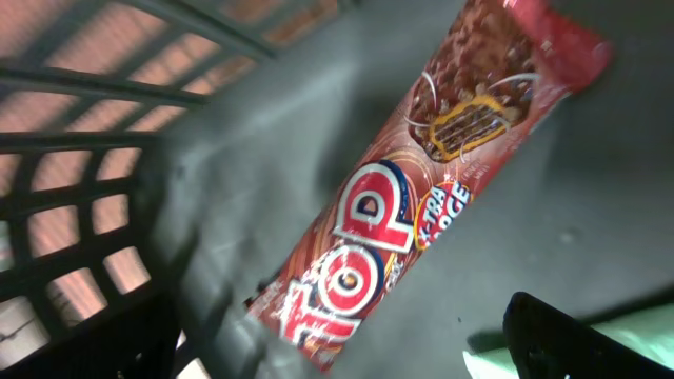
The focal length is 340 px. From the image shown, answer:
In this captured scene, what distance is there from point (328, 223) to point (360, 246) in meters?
0.02

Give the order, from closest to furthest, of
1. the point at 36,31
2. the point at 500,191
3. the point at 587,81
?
the point at 36,31
the point at 587,81
the point at 500,191

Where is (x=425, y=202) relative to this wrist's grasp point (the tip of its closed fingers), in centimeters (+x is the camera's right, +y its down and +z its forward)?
(3.3, -2.9, 3.1)

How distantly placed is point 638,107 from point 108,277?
218 mm

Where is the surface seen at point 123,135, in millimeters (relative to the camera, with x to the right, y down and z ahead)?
(-85, -22, 133)

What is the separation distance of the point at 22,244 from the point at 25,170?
2.9 centimetres

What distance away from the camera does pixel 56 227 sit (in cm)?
13.0

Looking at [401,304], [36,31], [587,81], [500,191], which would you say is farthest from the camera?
[401,304]

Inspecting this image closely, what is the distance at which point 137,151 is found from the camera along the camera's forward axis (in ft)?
0.49

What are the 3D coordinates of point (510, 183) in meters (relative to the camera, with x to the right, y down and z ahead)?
(0.067, -0.003, 0.134)

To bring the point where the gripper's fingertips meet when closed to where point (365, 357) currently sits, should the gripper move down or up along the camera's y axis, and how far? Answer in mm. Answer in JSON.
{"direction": "down", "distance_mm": 48}

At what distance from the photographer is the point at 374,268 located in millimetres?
134

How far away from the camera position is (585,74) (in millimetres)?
111

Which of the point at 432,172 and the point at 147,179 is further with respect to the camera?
the point at 147,179

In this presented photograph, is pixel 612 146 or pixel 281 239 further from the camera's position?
pixel 281 239

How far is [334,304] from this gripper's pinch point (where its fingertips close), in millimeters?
48

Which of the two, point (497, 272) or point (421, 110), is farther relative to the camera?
point (497, 272)

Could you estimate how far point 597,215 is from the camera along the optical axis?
0.13m

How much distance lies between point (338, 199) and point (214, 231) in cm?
7.4

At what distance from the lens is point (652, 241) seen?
126 mm

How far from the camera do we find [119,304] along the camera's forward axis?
14.7cm

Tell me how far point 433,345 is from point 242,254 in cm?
10.0

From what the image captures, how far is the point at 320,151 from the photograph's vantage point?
148 millimetres

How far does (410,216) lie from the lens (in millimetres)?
128

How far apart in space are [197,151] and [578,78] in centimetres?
15.4

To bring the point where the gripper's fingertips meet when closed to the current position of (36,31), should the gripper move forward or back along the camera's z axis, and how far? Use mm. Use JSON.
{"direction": "back", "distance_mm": 26}

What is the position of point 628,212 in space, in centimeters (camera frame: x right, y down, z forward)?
(10.7, 0.8, 12.6)
